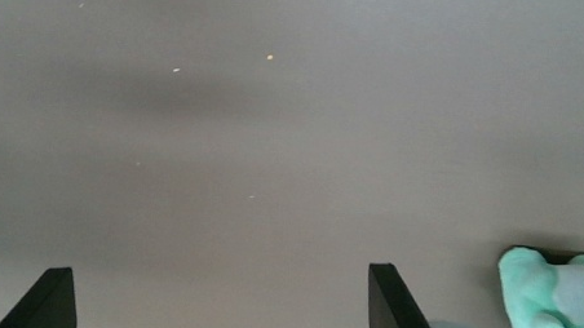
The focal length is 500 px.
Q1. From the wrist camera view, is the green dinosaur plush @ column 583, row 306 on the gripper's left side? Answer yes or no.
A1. no

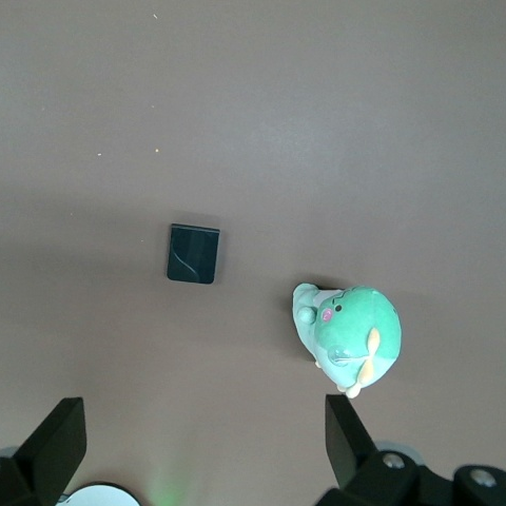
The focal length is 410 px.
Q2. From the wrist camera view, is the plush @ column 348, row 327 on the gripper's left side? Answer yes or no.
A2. no

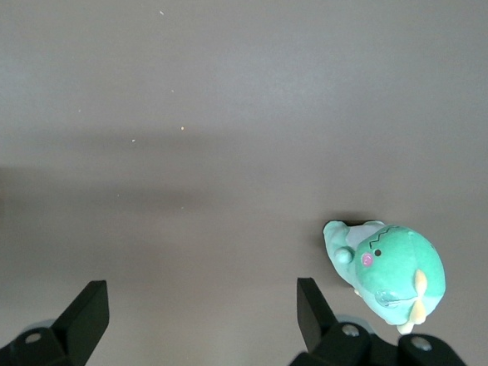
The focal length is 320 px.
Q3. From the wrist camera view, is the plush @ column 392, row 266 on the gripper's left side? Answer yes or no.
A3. no

